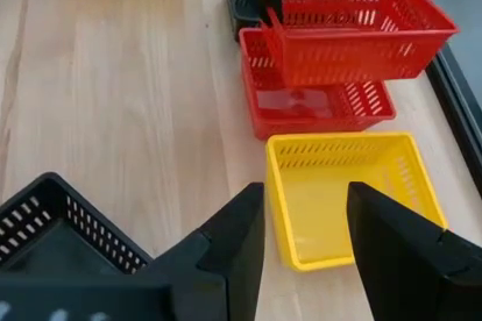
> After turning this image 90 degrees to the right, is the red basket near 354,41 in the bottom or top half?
Bottom
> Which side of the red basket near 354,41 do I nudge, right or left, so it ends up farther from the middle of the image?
Left
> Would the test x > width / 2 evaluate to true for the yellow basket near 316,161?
Yes
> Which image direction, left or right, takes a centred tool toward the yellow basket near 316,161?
Right
